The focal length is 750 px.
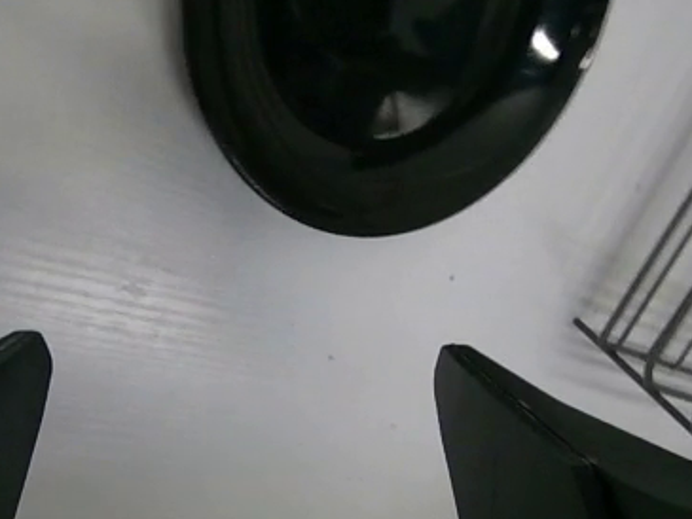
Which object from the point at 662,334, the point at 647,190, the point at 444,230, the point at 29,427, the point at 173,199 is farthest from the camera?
the point at 662,334

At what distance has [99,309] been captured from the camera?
218 mm

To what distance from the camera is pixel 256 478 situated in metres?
0.29

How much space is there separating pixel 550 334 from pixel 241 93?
0.684ft

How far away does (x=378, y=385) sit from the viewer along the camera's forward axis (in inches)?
11.85

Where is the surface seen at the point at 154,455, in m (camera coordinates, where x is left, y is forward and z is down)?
(0.067, 0.253, 0.069)

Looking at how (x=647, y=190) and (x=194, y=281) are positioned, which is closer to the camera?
(x=194, y=281)

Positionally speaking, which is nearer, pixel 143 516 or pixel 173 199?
pixel 173 199

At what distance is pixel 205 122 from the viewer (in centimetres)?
21.1

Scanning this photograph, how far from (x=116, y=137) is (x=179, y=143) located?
0.02m

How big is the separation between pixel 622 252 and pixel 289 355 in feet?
0.57

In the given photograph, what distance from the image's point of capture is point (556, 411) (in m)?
0.10

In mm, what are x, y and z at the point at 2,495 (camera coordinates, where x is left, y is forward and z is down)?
(59, 123, 41)

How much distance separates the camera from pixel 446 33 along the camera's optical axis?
0.785ft

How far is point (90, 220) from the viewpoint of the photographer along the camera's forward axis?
0.671 ft

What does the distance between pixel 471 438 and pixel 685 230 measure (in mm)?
286

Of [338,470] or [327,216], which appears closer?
[327,216]

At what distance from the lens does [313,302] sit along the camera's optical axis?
0.865ft

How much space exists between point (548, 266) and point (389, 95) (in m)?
0.13

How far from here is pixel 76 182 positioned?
19.7cm

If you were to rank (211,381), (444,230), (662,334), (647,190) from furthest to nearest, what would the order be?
1. (662,334)
2. (647,190)
3. (444,230)
4. (211,381)

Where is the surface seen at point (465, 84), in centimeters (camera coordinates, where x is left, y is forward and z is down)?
(-3.9, 25.1, -5.8)
